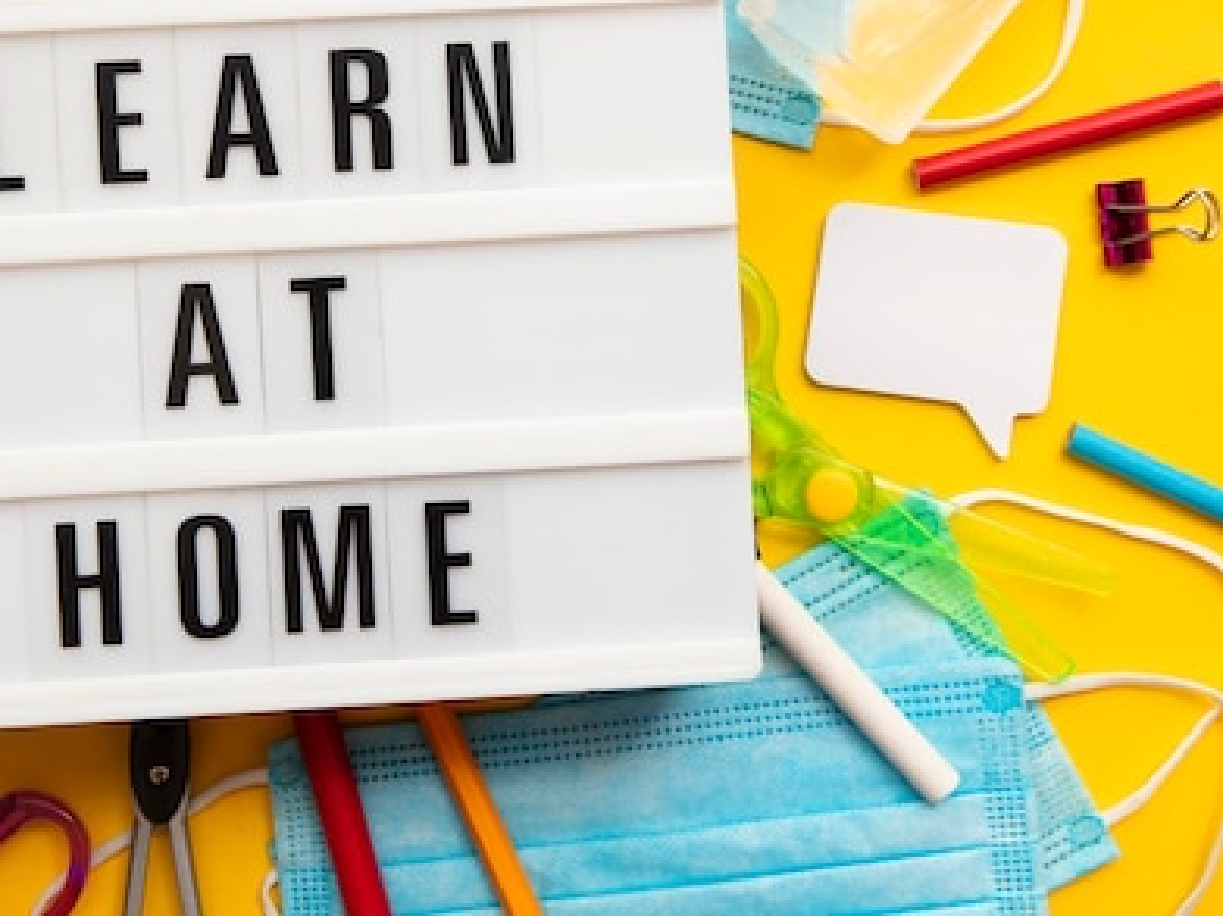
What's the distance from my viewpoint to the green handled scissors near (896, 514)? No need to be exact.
645 mm
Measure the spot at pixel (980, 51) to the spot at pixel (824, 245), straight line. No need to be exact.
59 mm
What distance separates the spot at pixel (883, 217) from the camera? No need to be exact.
652 mm
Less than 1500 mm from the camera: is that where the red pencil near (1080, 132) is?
yep
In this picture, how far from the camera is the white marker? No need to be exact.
636 mm
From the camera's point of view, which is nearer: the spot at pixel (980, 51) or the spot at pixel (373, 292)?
the spot at pixel (373, 292)
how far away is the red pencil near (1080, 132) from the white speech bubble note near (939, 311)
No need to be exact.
53 mm
